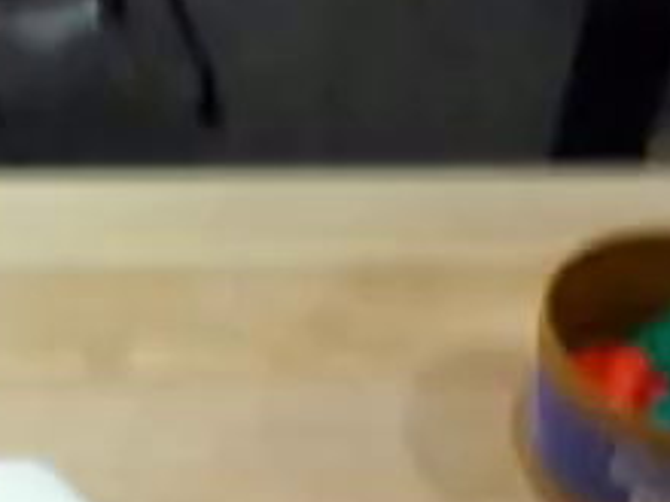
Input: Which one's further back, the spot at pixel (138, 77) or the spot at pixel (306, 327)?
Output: the spot at pixel (138, 77)
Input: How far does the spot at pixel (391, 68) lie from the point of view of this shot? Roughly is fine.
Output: 2.5 m
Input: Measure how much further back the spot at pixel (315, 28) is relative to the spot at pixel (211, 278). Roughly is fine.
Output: 2.0 m
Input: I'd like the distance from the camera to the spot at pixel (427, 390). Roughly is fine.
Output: 0.6 m
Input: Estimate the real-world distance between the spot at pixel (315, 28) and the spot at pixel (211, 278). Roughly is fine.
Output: 2.0 m
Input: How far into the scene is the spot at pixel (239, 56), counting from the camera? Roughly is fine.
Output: 2.5 m
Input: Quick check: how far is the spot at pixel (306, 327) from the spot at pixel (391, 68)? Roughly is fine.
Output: 1.9 m
